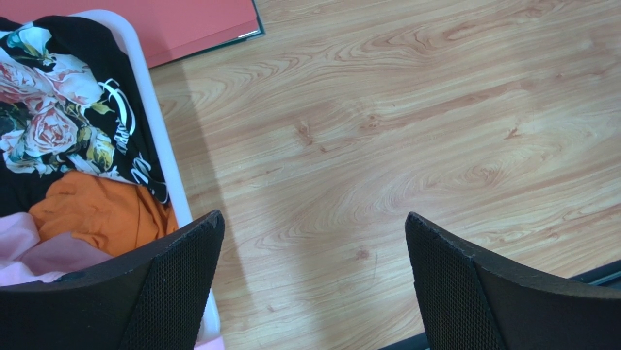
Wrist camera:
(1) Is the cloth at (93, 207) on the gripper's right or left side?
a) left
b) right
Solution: a) left
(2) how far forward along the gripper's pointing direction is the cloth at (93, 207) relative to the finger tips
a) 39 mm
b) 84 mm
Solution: b) 84 mm
